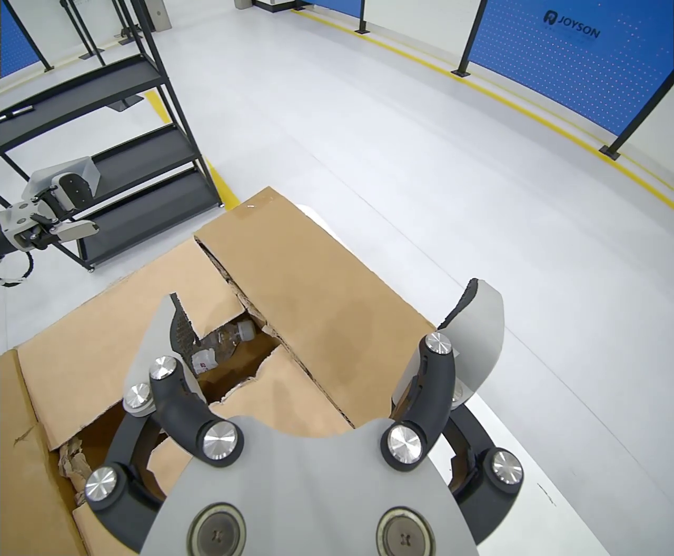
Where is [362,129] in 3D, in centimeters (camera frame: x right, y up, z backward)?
(29.4, 105.3, -181.5)

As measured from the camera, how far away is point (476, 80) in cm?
216.4

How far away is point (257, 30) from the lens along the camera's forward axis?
2864mm

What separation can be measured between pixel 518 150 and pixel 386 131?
95.0cm

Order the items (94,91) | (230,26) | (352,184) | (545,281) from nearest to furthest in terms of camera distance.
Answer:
(94,91), (545,281), (352,184), (230,26)

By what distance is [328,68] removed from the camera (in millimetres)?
2315

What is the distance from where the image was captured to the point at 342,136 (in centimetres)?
177.9

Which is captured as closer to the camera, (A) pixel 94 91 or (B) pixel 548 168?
(A) pixel 94 91

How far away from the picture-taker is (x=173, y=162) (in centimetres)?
117.6

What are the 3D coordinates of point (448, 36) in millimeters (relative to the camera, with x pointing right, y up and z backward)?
(1199, 2225, -2176)

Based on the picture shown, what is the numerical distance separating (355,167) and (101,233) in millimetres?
1489

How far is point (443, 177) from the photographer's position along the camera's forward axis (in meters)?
1.550

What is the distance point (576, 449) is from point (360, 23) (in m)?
4.084

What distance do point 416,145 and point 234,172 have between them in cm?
123.8

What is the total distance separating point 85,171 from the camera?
1.105 metres

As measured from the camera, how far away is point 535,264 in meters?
1.220

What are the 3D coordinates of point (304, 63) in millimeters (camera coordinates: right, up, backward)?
(-163, 2034, -2368)

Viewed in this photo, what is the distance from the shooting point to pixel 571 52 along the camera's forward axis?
1.549 metres

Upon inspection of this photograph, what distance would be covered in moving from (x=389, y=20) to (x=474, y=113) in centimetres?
164.5

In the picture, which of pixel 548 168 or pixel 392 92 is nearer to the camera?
pixel 548 168

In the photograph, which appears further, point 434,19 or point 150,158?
point 434,19

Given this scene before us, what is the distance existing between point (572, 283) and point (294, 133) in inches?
74.46

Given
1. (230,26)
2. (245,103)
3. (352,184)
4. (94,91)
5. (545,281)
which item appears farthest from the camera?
(230,26)
